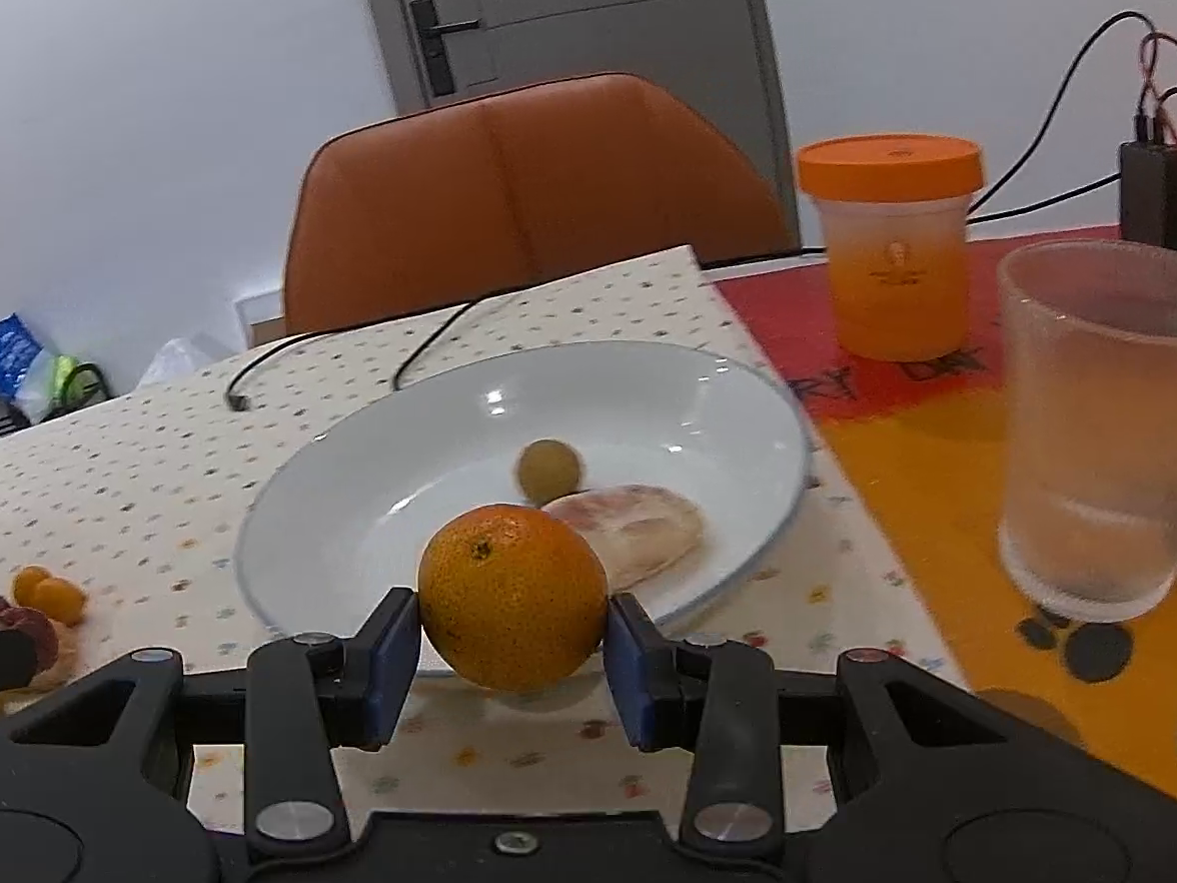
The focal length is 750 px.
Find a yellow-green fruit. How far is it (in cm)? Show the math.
Location: (546, 468)
Endpoints: (519, 482), (578, 457)
Size in the image = sqrt((578 - 519)**2 + (482 - 457)**2) = 64 px
Real size ~ 2.5 cm
Distance from the camera = focal length * real size / size in the image = 750 * 2.5 / 64 = 29.3 cm
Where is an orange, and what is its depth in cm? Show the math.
Location: (507, 581)
Endpoints: (419, 598), (606, 598)
Size in the image = 606 - 419 = 187 px
Real size ~ 3.4 cm
Distance from the camera = focal length * real size / size in the image = 750 * 3.4 / 187 = 13.6 cm
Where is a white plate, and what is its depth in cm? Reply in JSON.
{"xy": [341, 527], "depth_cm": 29.3}
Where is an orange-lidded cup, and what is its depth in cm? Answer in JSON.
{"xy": [892, 197], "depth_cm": 30.4}
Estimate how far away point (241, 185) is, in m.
1.654
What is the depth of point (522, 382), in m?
0.344
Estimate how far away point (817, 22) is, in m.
1.244
